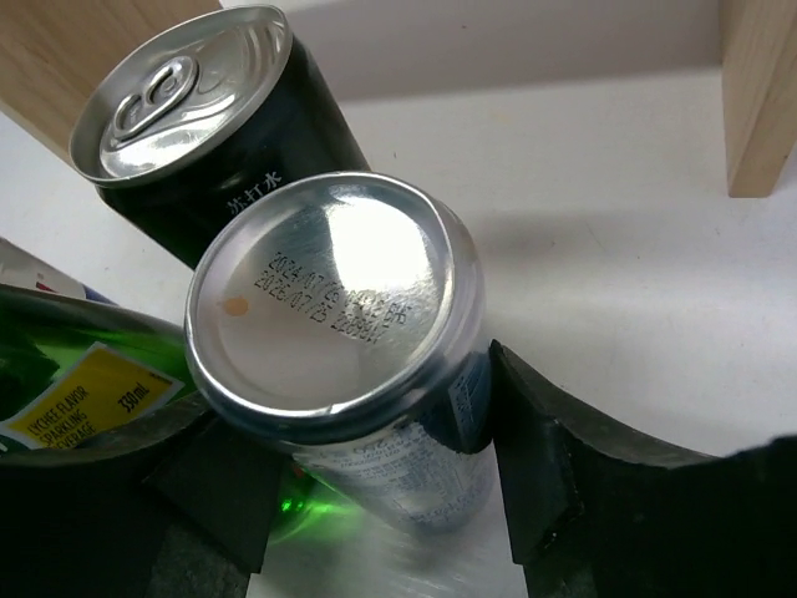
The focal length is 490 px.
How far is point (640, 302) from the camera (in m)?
0.20
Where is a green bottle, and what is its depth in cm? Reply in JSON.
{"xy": [75, 388], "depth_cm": 11.3}
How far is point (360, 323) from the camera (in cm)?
8.5
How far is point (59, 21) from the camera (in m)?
0.29
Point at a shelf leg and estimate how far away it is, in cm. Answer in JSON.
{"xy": [760, 94], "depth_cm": 17.4}
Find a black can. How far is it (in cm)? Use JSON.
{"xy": [213, 138], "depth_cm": 9.1}
